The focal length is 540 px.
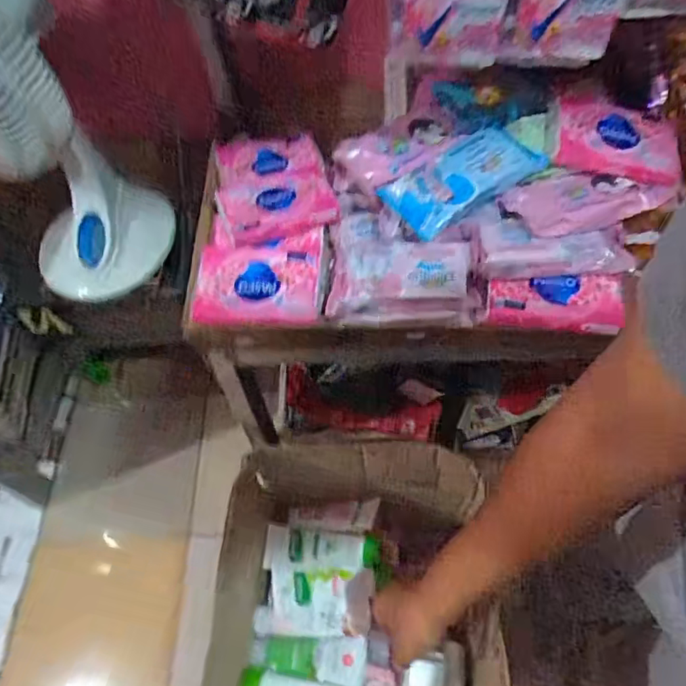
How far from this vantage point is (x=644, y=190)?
67.2 centimetres

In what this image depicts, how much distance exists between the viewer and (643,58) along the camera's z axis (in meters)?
0.776

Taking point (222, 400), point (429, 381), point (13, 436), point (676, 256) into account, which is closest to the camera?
point (676, 256)

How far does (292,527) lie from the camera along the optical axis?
29.99 inches

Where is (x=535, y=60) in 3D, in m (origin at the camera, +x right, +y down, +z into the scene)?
(0.199, -0.292, 0.560)

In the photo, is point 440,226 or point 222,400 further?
point 222,400

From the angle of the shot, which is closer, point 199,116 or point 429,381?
point 199,116

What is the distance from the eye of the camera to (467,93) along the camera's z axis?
78.3cm

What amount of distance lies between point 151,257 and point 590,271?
857 millimetres

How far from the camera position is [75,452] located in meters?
1.523

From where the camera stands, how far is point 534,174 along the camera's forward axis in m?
0.694

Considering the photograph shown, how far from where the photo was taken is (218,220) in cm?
77.3

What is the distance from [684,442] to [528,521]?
0.460ft

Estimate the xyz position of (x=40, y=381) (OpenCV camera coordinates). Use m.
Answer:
(-0.810, 0.104, 1.451)

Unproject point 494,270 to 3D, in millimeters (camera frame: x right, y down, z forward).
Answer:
(182, -87, 649)

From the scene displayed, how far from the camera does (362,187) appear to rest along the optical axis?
764mm

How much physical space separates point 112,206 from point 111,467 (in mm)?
865

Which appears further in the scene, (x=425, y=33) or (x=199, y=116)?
(x=199, y=116)

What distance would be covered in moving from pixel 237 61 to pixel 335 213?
28.3 cm

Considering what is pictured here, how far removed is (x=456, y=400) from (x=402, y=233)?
47.0 cm

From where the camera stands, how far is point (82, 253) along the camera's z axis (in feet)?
3.434

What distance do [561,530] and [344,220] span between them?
512mm

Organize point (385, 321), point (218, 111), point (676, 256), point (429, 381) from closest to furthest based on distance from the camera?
point (676, 256)
point (385, 321)
point (218, 111)
point (429, 381)
